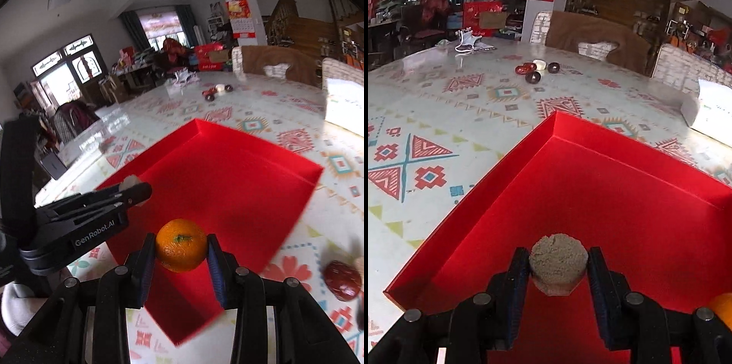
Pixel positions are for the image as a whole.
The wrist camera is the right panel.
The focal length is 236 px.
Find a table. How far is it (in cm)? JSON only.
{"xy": [426, 126], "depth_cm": 25.2}
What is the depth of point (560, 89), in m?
0.39
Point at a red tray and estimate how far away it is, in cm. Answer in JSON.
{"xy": [636, 202], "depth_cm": 21.7}
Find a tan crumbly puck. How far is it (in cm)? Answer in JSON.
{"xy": [558, 265], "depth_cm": 10.5}
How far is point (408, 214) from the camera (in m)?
0.17
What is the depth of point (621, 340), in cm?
6.5
